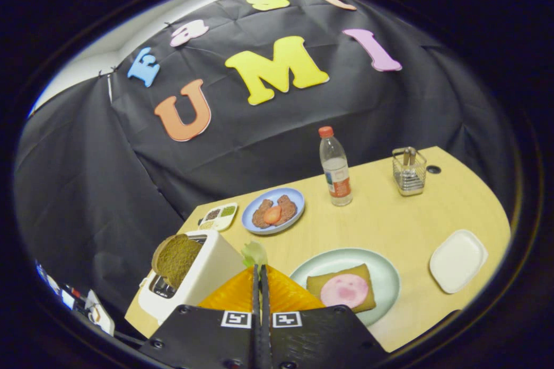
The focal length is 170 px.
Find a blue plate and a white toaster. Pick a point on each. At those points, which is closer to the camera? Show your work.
Blue plate: at (272, 194), depth: about 61.3 cm
White toaster: at (218, 266), depth: about 23.9 cm
Compare the depths: 23.9 < 61.3
Closer: white toaster
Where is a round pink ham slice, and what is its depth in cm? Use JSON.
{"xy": [345, 288], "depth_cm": 21.6}
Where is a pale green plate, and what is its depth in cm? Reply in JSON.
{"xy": [341, 259], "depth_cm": 29.1}
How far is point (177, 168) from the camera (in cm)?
83.7
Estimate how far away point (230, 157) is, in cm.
78.4
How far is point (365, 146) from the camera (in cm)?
63.4
